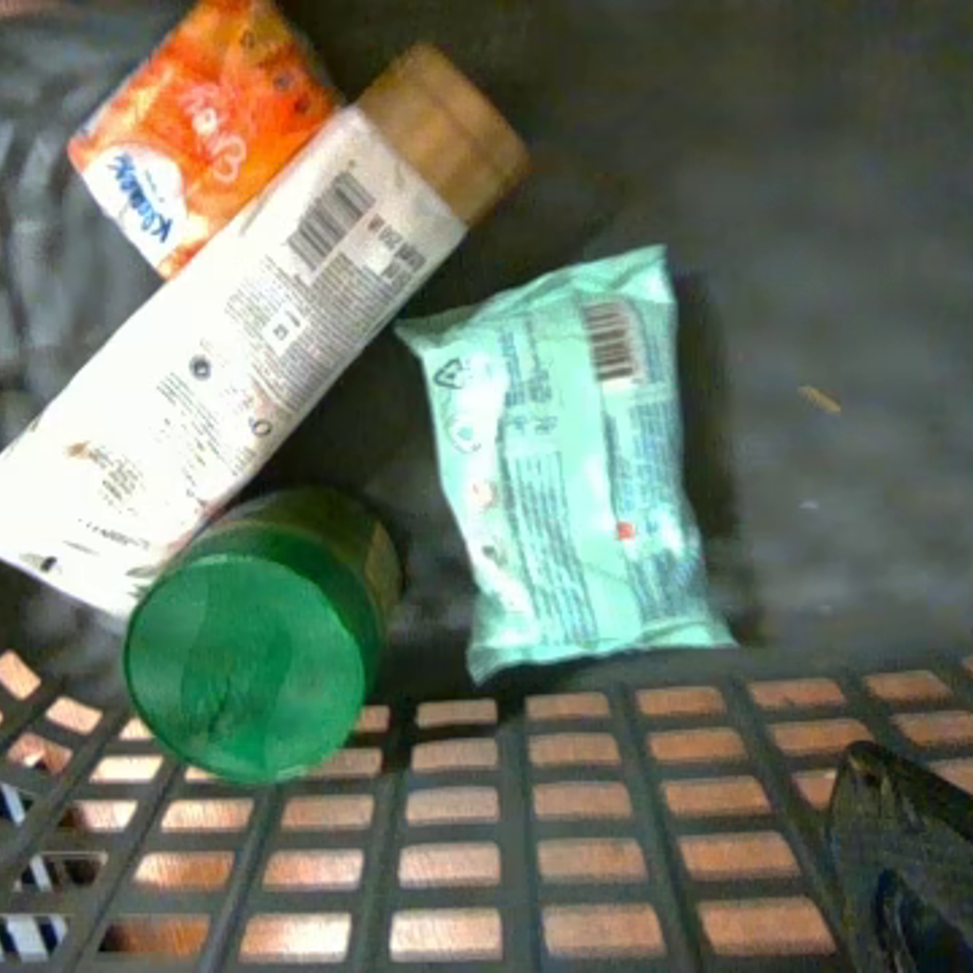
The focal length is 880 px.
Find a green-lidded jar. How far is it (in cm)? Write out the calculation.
Position in the image: (260, 620)
Edges: (158, 583), (372, 674)
Span in pixels = √((372 - 158)² + (674 - 583)²) = 233 px
Real span ≈ 6.0 cm
Distance from the camera = focal length × real span / span in pixels = 880 × 6.0 / 233 = 22.7 cm
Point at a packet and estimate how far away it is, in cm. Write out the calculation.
Position in the image: (187, 139)
Edges: (144, 65), (264, 186)
Span in pixels = √((264 - 144)² + (186 - 65)²) = 170 px
Real span ≈ 4.9 cm
Distance from the camera = focal length × real span / span in pixels = 880 × 4.9 / 170 = 25.4 cm
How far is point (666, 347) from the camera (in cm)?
25.8
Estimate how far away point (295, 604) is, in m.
0.227
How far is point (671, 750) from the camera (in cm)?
26.1
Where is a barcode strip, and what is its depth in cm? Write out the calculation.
Position in the image: (344, 201)
Edges: (298, 255), (360, 184)
Span in pixels = √((360 - 298)² + (255 - 184)²) = 94 px
Real span ≈ 2.6 cm
Distance from the camera = focal length × real span / span in pixels = 880 × 2.6 / 94 = 24.3 cm
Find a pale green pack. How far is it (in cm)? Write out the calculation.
Position in the image: (550, 363)
Edges: (530, 284), (607, 651)
Span in pixels = √((607 - 530)² + (651 - 284)²) = 375 px
Real span ≈ 11.4 cm
Distance from the camera = focal length × real span / span in pixels = 880 × 11.4 / 375 = 26.8 cm
